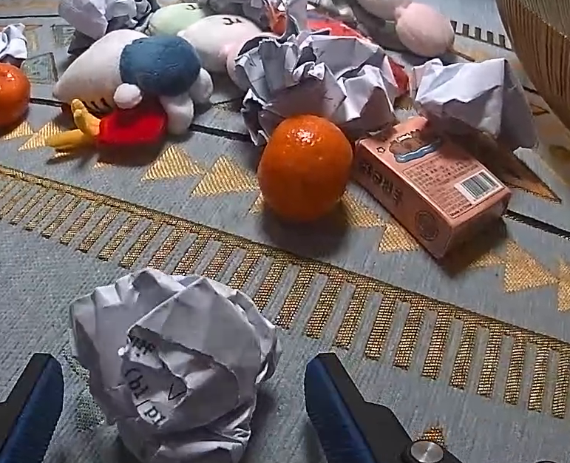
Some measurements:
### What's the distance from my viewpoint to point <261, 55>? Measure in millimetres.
About 181mm.

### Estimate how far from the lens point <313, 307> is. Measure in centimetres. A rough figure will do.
Roughly 16cm.

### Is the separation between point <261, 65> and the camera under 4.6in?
No

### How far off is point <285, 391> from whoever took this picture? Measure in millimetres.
About 135mm.

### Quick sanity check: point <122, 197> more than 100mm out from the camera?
Yes

